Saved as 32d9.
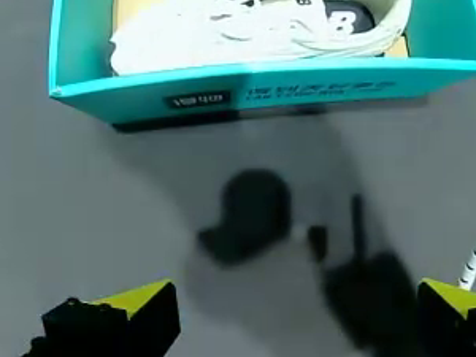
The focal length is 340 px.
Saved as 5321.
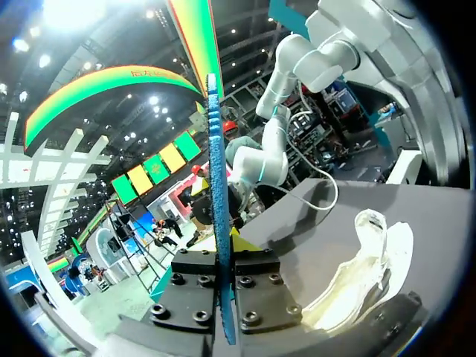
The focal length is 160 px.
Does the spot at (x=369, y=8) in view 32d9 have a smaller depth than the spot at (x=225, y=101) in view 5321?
yes
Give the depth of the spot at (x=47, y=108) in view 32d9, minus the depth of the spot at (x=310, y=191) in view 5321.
-45.4 cm
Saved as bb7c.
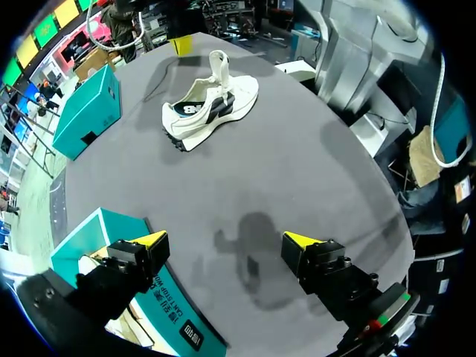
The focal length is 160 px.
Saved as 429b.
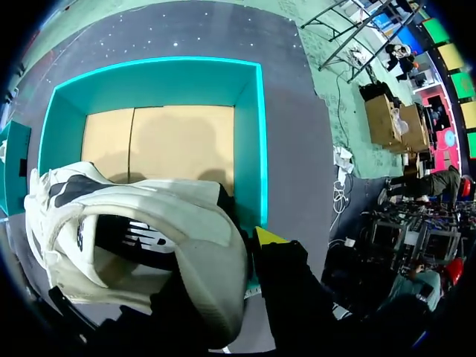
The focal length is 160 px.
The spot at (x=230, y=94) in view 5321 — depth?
231.3 cm
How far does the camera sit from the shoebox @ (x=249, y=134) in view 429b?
20.8 cm
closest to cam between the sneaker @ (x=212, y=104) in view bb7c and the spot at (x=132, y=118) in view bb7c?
the sneaker @ (x=212, y=104) in view bb7c
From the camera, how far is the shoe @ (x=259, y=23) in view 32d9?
25.5 cm
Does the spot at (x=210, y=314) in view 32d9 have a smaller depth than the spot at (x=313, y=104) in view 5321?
yes
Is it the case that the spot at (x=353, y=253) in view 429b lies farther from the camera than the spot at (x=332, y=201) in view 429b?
yes
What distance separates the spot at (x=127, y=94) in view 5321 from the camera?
354.1 cm
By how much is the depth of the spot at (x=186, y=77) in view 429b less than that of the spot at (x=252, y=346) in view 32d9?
16.9 cm
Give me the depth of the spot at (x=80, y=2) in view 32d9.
24.5 cm
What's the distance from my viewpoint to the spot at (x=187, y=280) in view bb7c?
26.4 cm
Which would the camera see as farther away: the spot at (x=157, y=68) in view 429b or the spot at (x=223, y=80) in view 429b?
the spot at (x=223, y=80) in view 429b
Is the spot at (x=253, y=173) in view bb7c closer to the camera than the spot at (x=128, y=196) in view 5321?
yes
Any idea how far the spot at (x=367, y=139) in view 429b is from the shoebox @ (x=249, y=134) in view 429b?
211.4 cm
